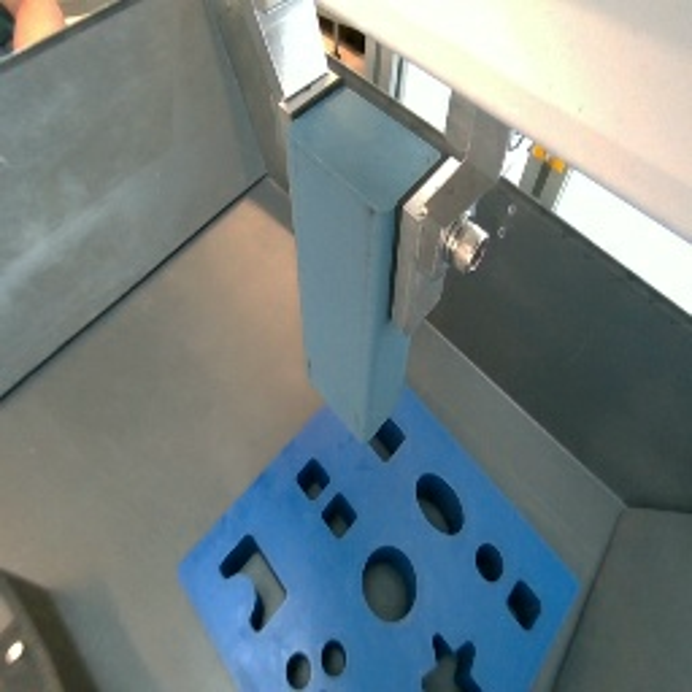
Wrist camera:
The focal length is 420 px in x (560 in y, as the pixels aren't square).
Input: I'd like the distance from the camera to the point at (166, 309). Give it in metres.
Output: 0.492 m.
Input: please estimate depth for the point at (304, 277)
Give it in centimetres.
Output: 15.6 cm.
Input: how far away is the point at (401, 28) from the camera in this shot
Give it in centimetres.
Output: 8.6 cm.
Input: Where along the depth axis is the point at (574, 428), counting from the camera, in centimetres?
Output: 41.4 cm.
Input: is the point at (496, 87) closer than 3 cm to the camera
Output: No.
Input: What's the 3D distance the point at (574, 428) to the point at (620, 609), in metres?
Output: 0.123 m.
